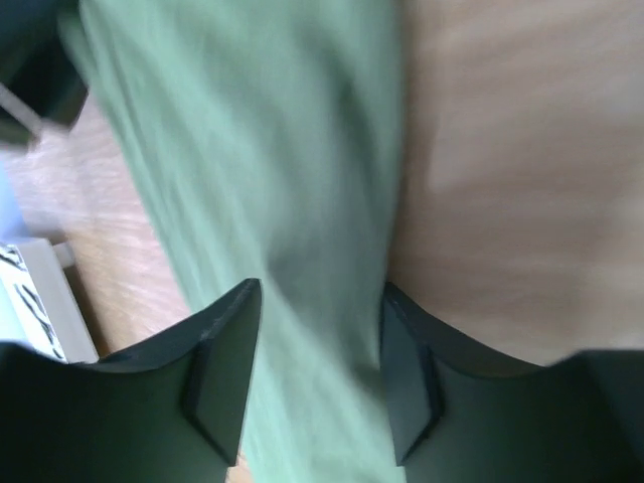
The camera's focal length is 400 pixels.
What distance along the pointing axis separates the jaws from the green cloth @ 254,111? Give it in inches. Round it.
2 inches
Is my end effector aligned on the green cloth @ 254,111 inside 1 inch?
no
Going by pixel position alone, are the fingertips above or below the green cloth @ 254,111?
below
